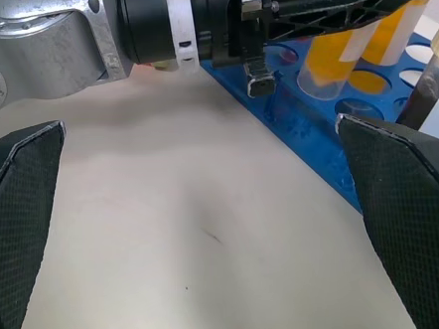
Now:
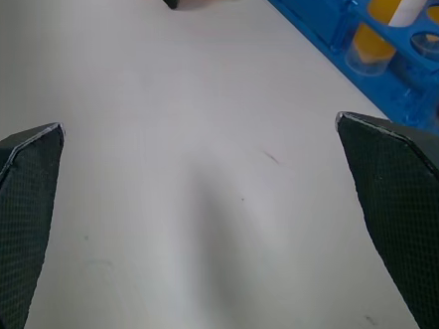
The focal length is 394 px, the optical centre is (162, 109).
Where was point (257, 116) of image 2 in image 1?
[199, 193]
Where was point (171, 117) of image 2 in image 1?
[111, 203]
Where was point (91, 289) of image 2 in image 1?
out of view
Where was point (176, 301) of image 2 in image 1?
out of view
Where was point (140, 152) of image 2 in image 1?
[79, 246]
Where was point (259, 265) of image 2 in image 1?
out of view
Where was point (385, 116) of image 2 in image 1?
[323, 180]
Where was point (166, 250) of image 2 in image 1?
out of view
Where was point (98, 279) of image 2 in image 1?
out of view
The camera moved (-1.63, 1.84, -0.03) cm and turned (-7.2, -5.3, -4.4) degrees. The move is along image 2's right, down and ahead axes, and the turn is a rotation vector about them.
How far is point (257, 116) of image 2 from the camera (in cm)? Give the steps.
Match in image 1: (199, 193)
Lens distortion: small
Without the rotation = (199, 193) rotated by (7.2, 5.3, 4.4) degrees = (230, 147)
Disparity in y = 147 - 116 = 31 px
Pixels from centre = 147 - 109 = 38 px
Depth = (focal length * move down - pixels from centre * move ahead) / disparity = (394 * 1.84 - 38 * (-0.03)) / 31 = (724.96 - (-1.14)) / 31 = 726.1 / 31 = 23.4 cm
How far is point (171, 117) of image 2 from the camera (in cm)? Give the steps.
Match in image 1: (111, 203)
Lens distortion: small
Without the rotation = (111, 203) rotated by (7.2, 5.3, 4.4) degrees = (143, 149)
Disparity in y = 149 - 117 = 32 px
Pixels from centre = 149 - 109 = 40 px
Depth = (focal length * move down - pixels from centre * move ahead) / disparity = (394 * 1.84 - 40 * (-0.03)) / 32 = (724.96 - (-1.2)) / 32 = 726.16 / 32 = 22.7 cm
